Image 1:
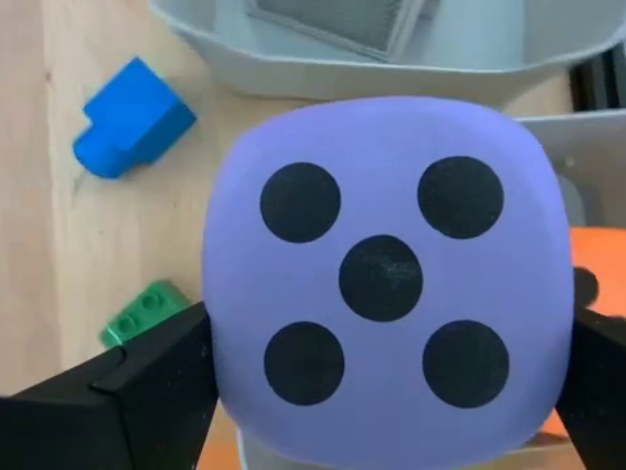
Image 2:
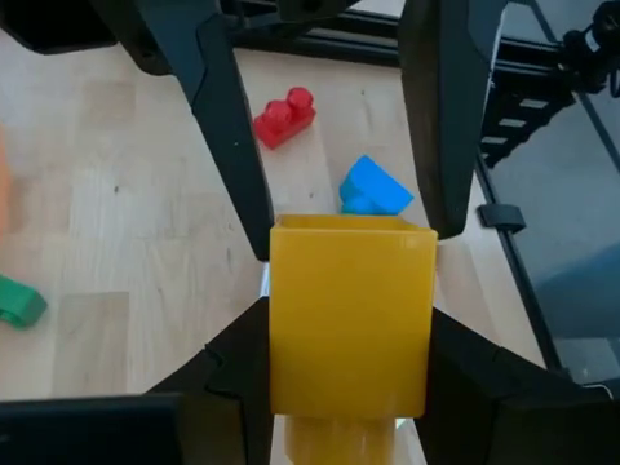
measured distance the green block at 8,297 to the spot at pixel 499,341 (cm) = 40.1
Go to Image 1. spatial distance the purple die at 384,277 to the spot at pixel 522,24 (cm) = 22.8
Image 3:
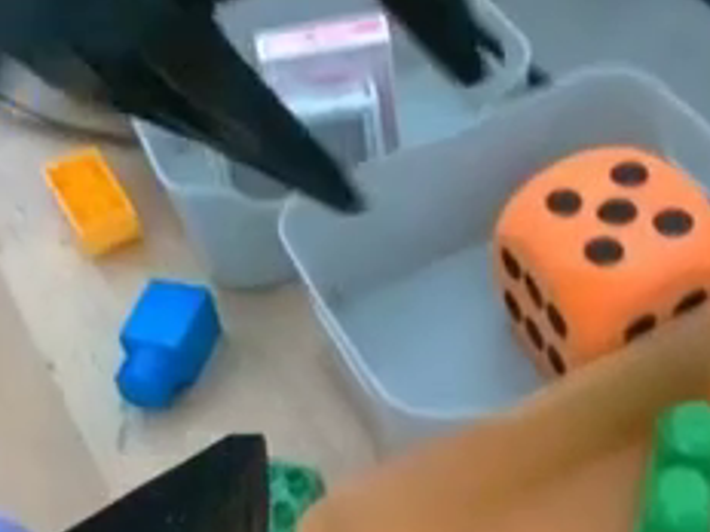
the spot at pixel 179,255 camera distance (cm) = 53.9
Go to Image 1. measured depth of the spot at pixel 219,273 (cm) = 8.7
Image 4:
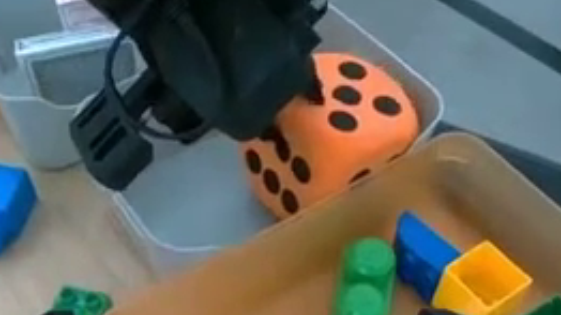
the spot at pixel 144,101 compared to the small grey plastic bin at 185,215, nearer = spot at pixel 144,101
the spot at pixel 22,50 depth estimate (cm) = 47.0
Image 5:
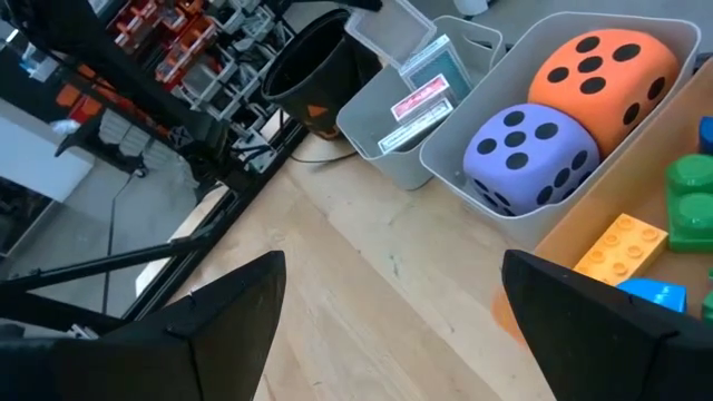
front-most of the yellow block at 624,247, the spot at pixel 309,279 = yellow block at 624,247
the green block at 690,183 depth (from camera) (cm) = 24.0
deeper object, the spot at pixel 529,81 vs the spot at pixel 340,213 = spot at pixel 340,213
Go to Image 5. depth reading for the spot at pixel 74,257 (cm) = 386.6
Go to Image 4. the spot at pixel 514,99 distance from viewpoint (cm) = 176.6
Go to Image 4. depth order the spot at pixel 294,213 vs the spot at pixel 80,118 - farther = spot at pixel 294,213
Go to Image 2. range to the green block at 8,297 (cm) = 26.4
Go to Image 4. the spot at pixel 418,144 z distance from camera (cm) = 43.4
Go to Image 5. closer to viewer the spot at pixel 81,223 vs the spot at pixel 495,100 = spot at pixel 495,100
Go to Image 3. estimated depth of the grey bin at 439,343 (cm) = 47.9
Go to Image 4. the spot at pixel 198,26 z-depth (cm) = 28.7
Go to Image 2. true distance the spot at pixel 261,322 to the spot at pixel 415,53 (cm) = 7.6
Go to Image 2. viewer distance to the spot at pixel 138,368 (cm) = 29.6
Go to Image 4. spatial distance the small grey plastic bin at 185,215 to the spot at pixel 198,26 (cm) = 20.4
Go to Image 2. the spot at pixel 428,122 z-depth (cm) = 9.5
